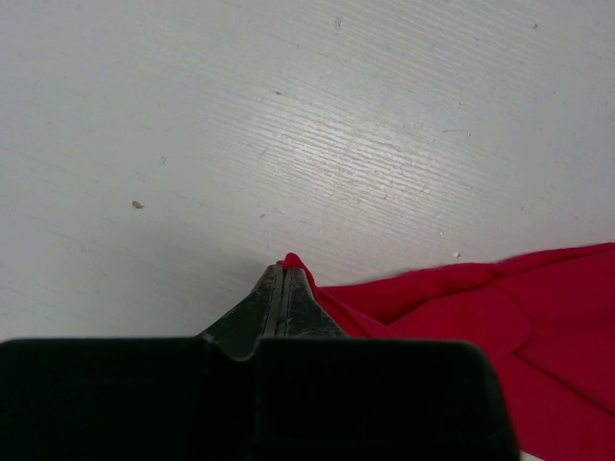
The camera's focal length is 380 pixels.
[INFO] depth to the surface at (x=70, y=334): 216 millimetres
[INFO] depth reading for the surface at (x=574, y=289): 206 millimetres
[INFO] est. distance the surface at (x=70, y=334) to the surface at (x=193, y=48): 178 millimetres
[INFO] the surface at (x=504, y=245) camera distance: 218 millimetres
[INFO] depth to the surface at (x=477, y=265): 216 millimetres
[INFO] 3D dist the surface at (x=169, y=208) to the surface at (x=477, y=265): 179 millimetres
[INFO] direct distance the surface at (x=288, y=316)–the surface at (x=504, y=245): 175 millimetres
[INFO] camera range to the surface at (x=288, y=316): 94 millimetres
